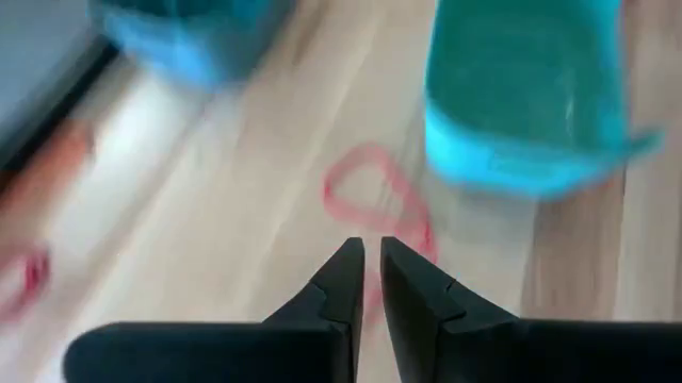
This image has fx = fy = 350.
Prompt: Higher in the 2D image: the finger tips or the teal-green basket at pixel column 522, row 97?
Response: The teal-green basket at pixel column 522, row 97.

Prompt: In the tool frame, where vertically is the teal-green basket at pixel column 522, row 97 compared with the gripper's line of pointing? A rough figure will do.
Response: Up by 39 millimeters.

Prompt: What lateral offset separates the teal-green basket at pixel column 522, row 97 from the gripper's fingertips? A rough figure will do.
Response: Right by 106 millimeters.

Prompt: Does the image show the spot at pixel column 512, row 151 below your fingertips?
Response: No.

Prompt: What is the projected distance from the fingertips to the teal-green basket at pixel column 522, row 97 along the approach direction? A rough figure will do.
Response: 135 millimeters.

